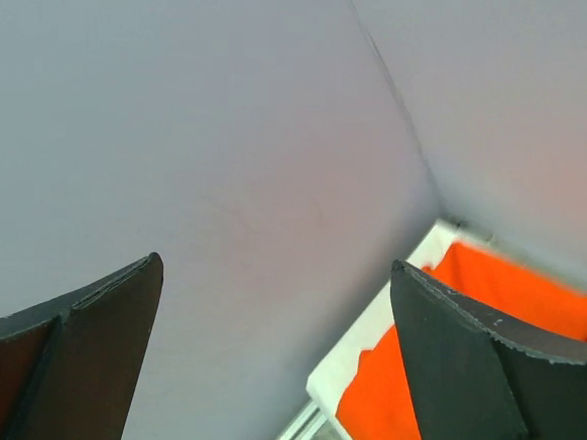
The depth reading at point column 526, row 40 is 196 mm.
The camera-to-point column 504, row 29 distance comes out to 201 mm.
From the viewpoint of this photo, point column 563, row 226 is 301 mm away.
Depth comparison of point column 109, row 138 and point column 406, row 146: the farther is point column 406, row 146.
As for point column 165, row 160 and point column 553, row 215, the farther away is point column 553, row 215.
